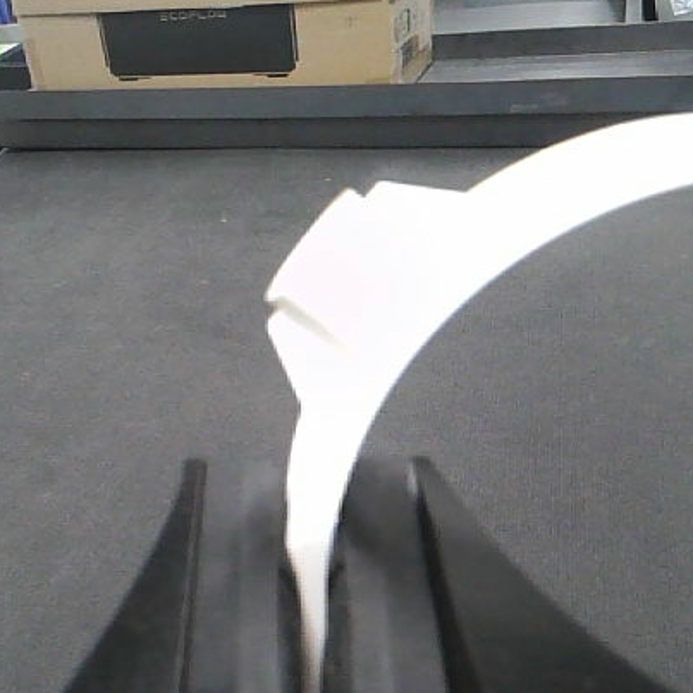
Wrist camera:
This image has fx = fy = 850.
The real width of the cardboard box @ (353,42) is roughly 3.3 inches.
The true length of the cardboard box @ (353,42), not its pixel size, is 19.4 inches.
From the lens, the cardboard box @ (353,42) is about 36.6 inches away.
